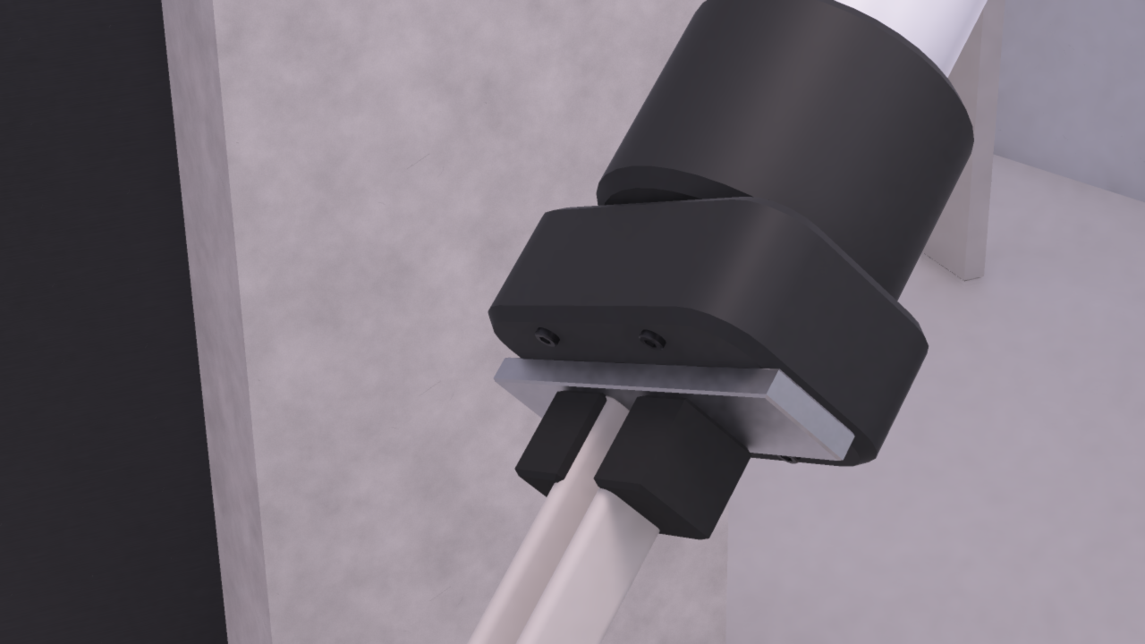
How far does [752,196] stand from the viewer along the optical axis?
387 millimetres

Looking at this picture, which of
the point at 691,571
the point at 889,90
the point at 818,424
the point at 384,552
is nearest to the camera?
the point at 818,424

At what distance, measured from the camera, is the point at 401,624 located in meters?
1.928

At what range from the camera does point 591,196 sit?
182.8 centimetres

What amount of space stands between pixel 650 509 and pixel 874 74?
0.093 m

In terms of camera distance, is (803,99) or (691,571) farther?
(691,571)

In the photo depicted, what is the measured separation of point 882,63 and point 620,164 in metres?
0.053

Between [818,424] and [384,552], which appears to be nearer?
[818,424]

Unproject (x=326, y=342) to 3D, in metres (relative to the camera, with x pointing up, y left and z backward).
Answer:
(-0.017, 0.208, -1.780)

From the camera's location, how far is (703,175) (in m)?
0.390

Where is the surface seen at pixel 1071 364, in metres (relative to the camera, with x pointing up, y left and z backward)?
(-0.061, -0.719, -3.033)

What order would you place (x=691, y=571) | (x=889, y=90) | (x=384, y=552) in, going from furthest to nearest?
(x=691, y=571) > (x=384, y=552) > (x=889, y=90)

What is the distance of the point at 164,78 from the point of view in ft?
6.603

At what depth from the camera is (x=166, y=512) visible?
2.201m

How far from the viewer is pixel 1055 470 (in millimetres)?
2758

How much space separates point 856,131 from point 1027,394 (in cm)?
262.6

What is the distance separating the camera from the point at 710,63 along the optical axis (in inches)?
15.93

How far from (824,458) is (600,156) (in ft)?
4.753

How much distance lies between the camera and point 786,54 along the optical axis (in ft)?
1.307

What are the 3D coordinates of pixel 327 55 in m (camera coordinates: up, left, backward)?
(0.213, 0.195, -1.677)

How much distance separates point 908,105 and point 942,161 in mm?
15

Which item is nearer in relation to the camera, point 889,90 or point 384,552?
point 889,90

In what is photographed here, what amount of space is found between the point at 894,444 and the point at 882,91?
97.20 inches
